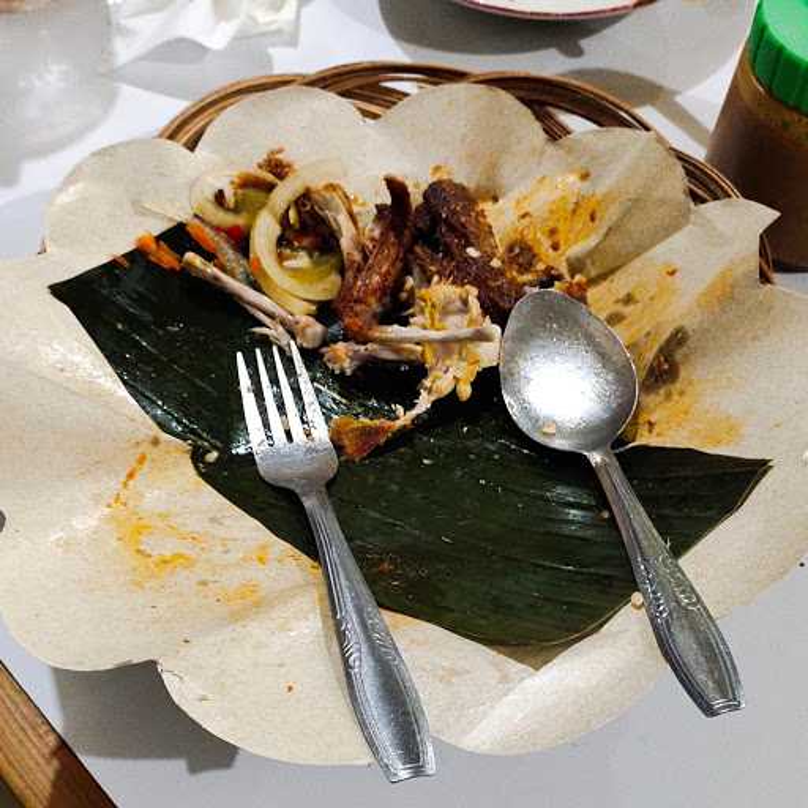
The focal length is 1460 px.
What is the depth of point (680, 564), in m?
0.49
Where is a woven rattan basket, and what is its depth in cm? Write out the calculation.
Location: (411, 76)
Edges: (179, 114), (728, 180)
Apparent size = sqrt((728 - 179)**2 + (180 - 114)**2) = 553 px
Real size ~ 23.4 cm
Distance = focal length * real size / apparent size = 1460 * 23.4 / 553 = 61.8 cm
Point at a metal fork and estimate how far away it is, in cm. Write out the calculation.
Location: (341, 570)
Edges: (256, 349), (414, 775)
Apparent size = sqrt((414 - 256)**2 + (775 - 349)**2) = 454 px
Real size ~ 14.4 cm
Distance = focal length * real size / apparent size = 1460 * 14.4 / 454 = 46.3 cm
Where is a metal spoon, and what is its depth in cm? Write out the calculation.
Location: (586, 418)
Edges: (529, 295), (725, 712)
Apparent size = sqrt((725 - 529)**2 + (712 - 295)**2) = 461 px
Real size ~ 17.0 cm
Distance = focal length * real size / apparent size = 1460 * 17.0 / 461 = 53.8 cm
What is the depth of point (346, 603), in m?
0.47
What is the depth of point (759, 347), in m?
0.55
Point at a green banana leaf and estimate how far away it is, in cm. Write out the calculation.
Location: (412, 493)
Edges: (52, 291), (684, 549)
Apparent size = sqrt((684 - 52)**2 + (549 - 291)**2) = 683 px
Real size ~ 24.5 cm
Distance = focal length * real size / apparent size = 1460 * 24.5 / 683 = 52.4 cm
